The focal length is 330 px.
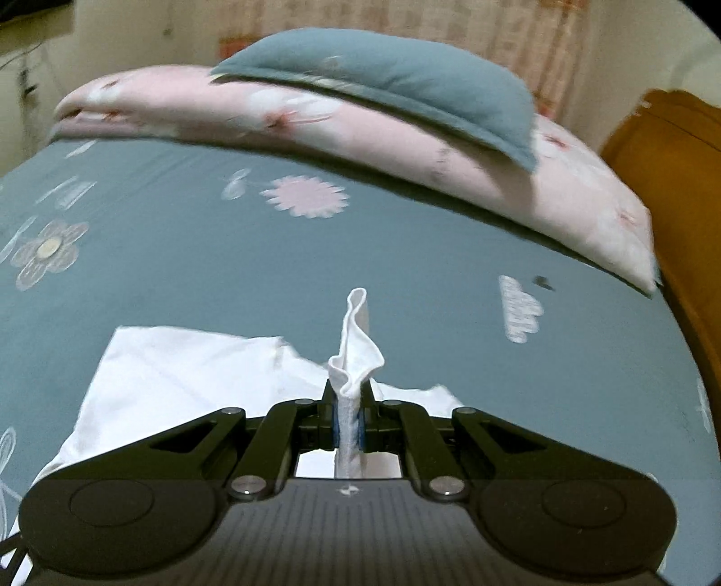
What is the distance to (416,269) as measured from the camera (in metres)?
0.465

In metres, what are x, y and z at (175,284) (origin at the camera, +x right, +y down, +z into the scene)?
(-0.217, -0.032, 0.380)

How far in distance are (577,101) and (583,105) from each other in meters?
0.050

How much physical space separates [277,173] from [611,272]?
755 millimetres

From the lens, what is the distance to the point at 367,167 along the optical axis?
62.6 cm

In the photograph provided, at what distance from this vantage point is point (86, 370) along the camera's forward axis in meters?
0.275

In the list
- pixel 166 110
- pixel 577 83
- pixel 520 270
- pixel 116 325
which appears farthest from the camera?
pixel 577 83

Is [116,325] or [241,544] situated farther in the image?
[116,325]

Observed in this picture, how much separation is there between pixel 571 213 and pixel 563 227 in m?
0.035

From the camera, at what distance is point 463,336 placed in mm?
390

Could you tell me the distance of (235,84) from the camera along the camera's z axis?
596mm

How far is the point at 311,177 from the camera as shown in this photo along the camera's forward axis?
2.026 ft

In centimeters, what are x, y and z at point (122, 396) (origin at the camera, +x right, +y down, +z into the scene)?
(-22.0, 8.5, 26.6)

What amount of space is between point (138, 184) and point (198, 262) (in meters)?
0.317

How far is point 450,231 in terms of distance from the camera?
55.5 cm

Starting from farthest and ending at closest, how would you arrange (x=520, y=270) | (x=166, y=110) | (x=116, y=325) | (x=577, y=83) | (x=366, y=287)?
(x=577, y=83)
(x=166, y=110)
(x=520, y=270)
(x=366, y=287)
(x=116, y=325)

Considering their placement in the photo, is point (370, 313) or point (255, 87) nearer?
point (370, 313)

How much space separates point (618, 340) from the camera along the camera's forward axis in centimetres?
43.5

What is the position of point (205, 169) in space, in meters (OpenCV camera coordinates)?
(-0.292, -0.286, 0.599)

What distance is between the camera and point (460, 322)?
1.328ft

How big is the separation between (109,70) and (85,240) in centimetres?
177.9

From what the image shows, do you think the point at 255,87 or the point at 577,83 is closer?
the point at 255,87

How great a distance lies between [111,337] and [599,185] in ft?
2.998
